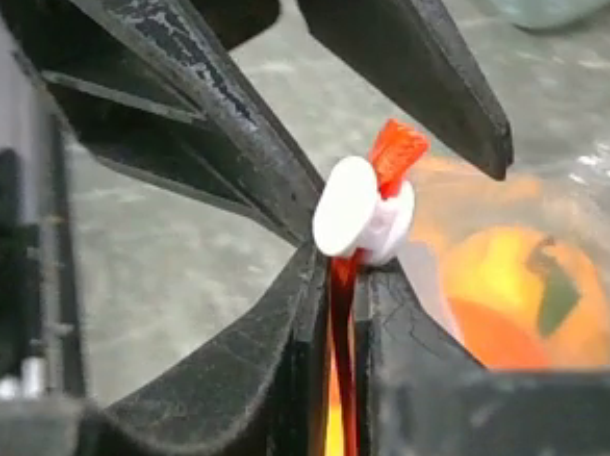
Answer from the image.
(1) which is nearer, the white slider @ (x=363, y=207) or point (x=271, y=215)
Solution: white slider @ (x=363, y=207)
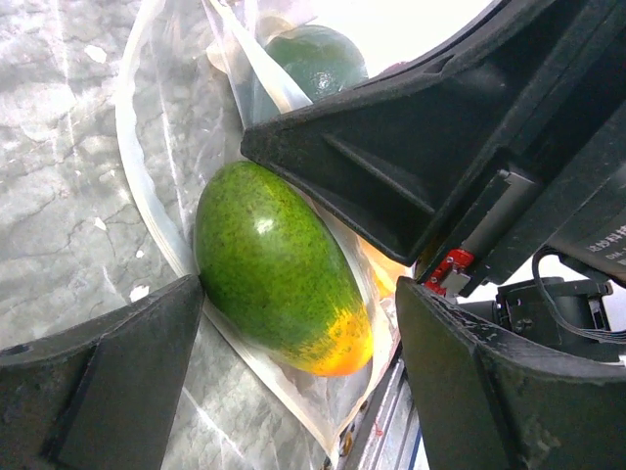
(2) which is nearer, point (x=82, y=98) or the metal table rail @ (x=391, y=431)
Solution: point (x=82, y=98)
